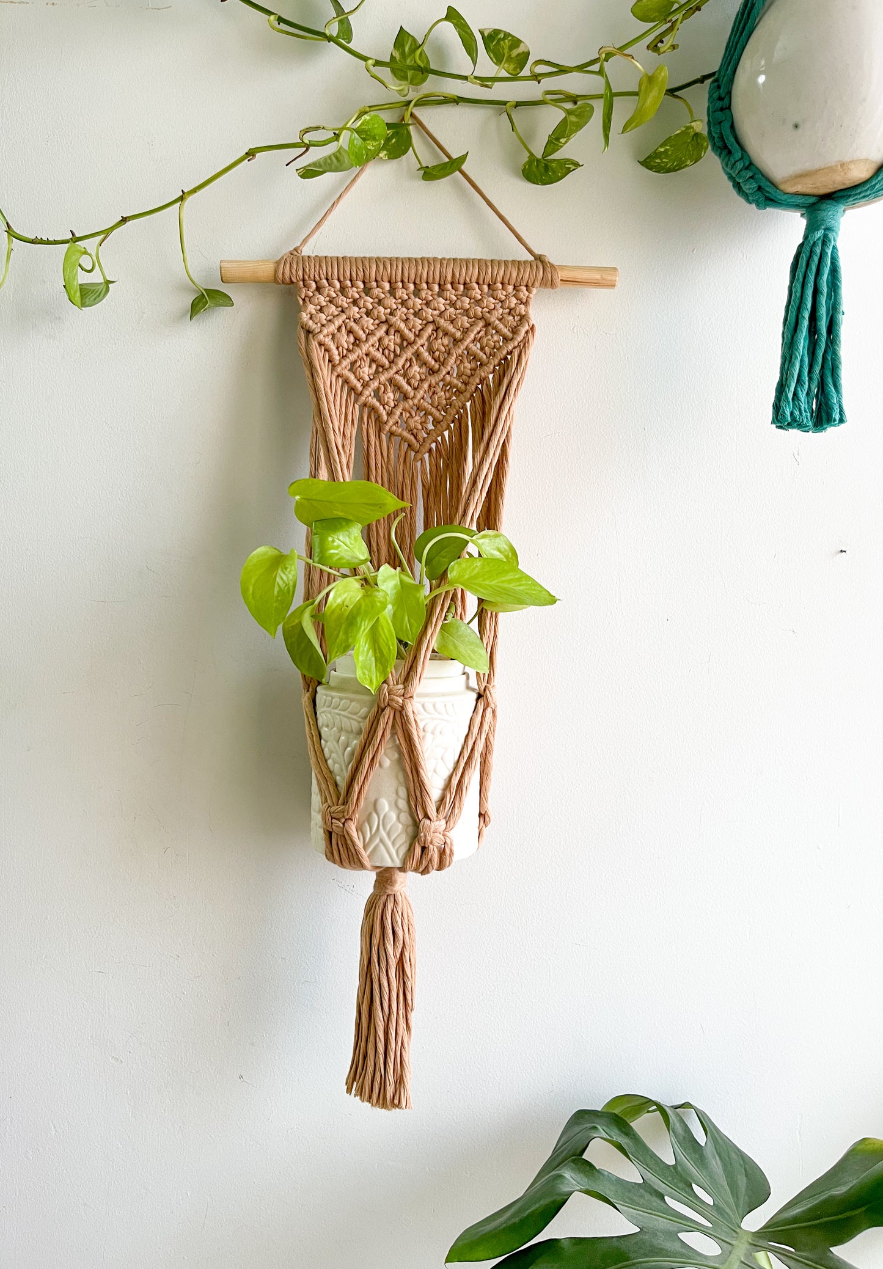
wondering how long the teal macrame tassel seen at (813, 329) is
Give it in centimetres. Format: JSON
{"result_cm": 16.8}
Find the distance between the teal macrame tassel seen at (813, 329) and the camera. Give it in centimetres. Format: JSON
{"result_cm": 81.3}
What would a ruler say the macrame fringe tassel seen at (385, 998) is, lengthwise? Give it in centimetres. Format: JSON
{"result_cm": 17.9}
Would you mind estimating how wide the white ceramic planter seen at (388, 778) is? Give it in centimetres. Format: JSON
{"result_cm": 10.7}
